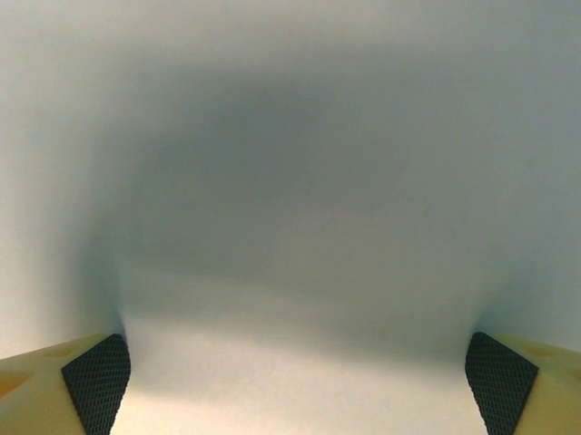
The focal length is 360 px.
gripper move toward the paper @ [290, 180]: Left: 0.2cm / up: 4.4cm / forward: 1.1cm.
